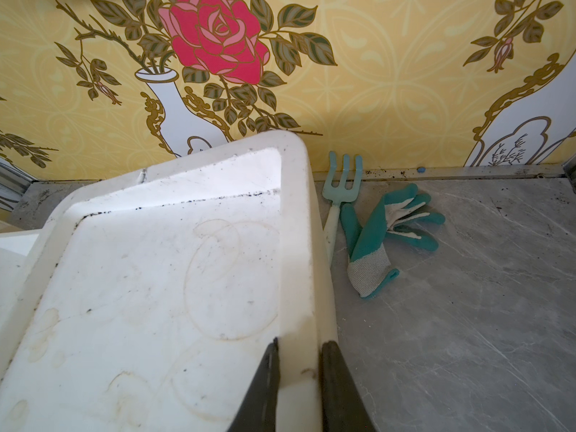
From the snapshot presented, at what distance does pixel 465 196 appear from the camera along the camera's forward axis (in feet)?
1.25

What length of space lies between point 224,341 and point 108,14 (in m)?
0.39

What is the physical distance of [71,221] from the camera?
217mm

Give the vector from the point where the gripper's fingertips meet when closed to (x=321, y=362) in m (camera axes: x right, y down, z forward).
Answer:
(0.008, -0.002, -0.008)

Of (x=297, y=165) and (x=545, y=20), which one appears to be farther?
(x=545, y=20)

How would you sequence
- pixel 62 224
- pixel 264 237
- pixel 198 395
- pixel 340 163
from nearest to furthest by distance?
pixel 198 395, pixel 264 237, pixel 62 224, pixel 340 163

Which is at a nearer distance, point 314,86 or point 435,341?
point 435,341

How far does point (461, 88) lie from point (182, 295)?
1.275ft

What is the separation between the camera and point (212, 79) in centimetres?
35.7

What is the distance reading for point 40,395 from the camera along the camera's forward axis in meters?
0.15

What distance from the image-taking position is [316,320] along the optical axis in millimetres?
98

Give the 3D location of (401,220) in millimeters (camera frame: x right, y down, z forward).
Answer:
(174, 6, 366)

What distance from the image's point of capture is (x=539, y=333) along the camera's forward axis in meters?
0.28

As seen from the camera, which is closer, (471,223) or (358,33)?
(358,33)

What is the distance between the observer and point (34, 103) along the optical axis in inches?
17.26

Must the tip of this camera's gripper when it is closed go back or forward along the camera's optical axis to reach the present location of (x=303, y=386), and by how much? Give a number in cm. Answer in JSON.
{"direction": "back", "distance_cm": 2.5}

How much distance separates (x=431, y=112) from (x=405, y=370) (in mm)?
327

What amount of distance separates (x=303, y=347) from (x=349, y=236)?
0.982 feet

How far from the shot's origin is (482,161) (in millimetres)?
403

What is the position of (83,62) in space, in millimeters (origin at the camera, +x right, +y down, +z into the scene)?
(-295, -208, 364)

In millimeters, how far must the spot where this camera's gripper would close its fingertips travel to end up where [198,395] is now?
59

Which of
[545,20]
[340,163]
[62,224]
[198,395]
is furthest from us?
[340,163]

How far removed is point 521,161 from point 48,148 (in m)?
0.91

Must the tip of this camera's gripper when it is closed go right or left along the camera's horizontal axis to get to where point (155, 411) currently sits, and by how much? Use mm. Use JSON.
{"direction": "left", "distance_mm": 69}

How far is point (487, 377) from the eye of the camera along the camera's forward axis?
0.28m

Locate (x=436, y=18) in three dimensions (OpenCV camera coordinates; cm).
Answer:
(16.2, -20.0, 25.9)

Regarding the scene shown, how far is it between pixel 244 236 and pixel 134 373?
0.09 metres
